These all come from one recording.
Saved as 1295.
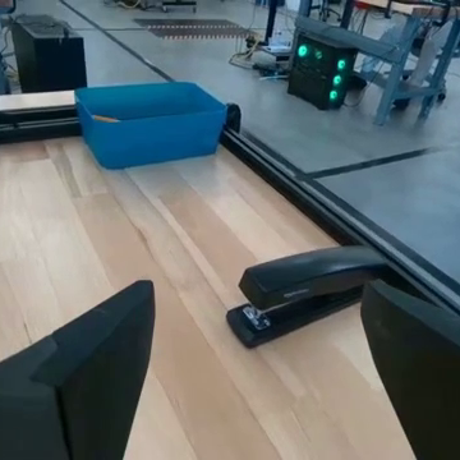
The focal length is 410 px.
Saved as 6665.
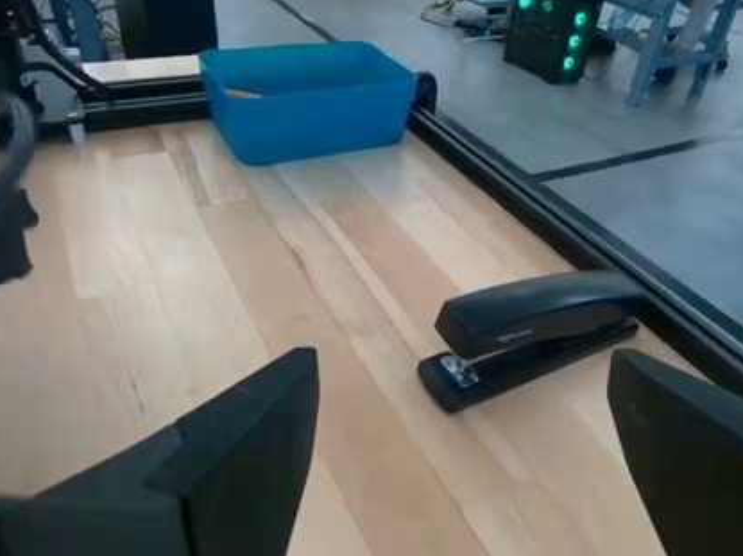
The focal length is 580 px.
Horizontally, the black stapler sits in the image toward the right.
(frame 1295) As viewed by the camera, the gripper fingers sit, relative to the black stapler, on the left.
